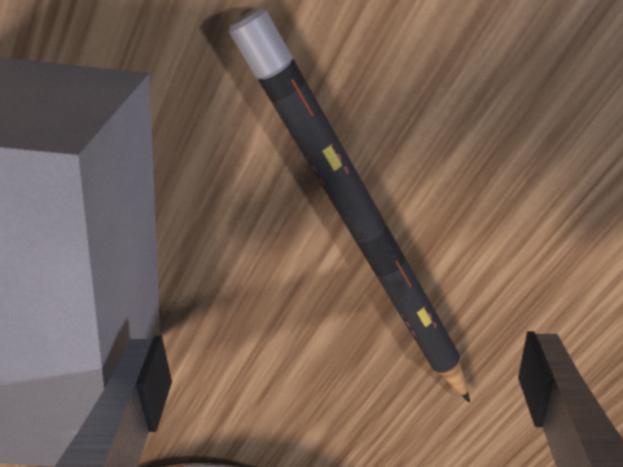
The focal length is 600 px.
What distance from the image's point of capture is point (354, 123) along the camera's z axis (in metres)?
0.145

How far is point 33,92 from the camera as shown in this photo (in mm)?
123

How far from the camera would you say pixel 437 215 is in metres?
0.157

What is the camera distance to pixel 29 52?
138 mm

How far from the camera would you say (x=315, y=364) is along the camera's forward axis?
7.31 inches

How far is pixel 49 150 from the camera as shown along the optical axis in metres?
0.101

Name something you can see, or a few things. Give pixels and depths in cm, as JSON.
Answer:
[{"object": "pen", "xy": [345, 188], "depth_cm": 14.4}, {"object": "block", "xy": [18, 246], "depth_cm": 11.1}]

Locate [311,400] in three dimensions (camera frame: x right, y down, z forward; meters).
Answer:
(0.000, 0.053, 0.194)

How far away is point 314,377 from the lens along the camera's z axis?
189 mm

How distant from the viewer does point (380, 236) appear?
151 millimetres
